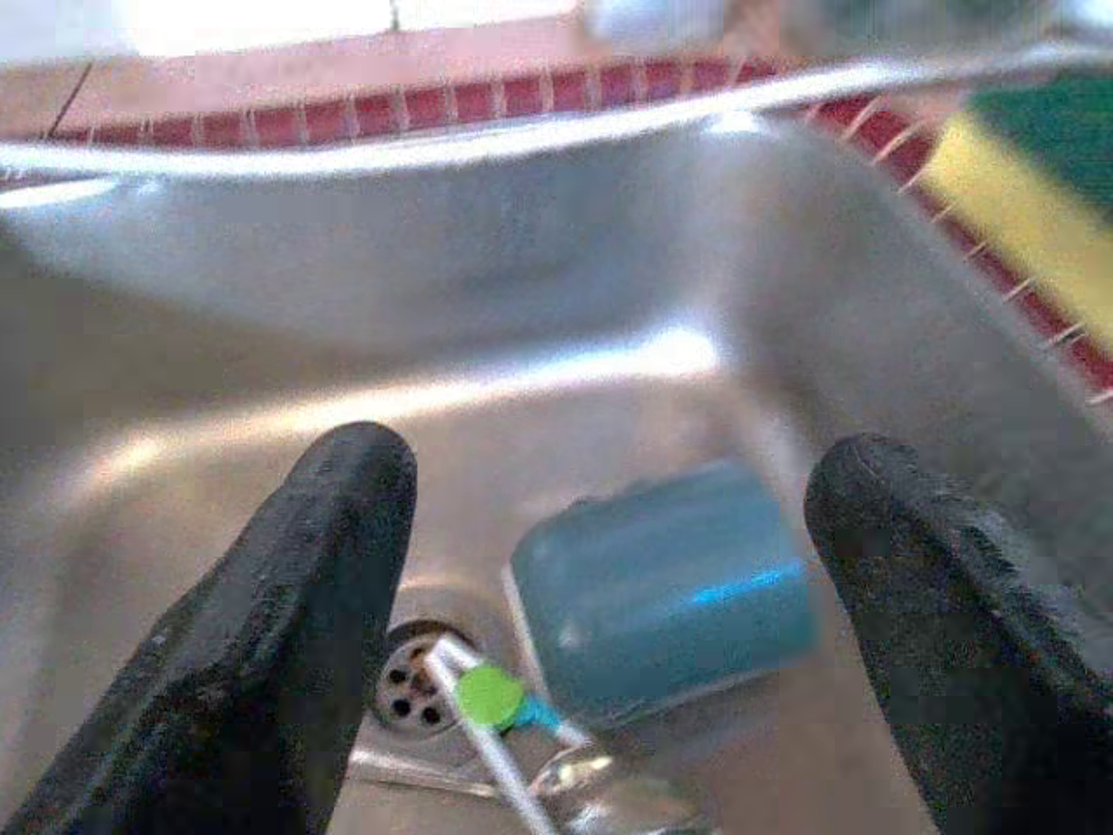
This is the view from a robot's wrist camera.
The cup at (670,581): how wide, in millimetres? around 91 millimeters
